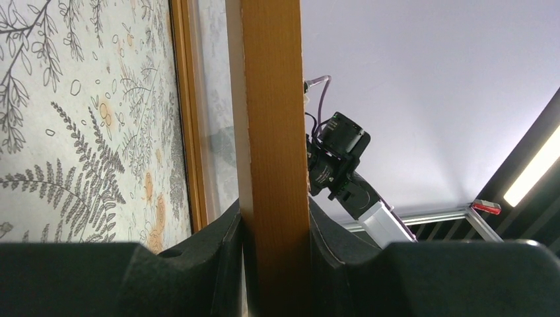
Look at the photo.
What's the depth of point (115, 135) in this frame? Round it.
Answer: It's roughly 6in from the lens.
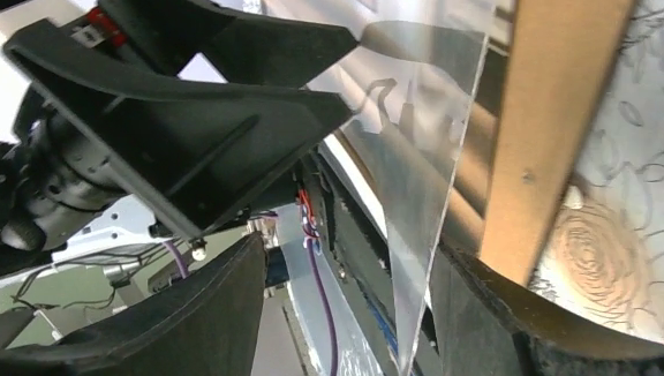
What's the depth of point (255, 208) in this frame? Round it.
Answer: It's roughly 20in from the lens.
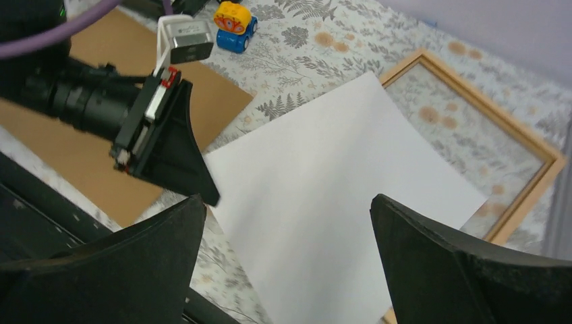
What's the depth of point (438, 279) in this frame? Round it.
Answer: It's roughly 3in from the lens.
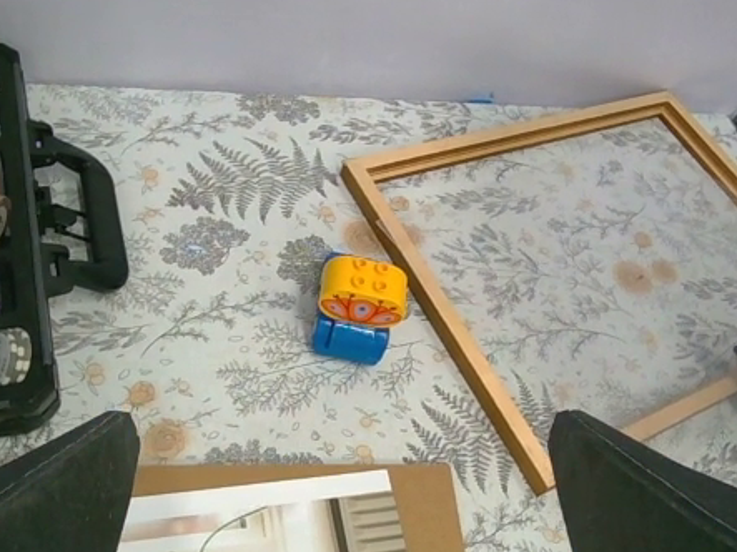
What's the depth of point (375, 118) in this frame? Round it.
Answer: It's roughly 29in from the lens.
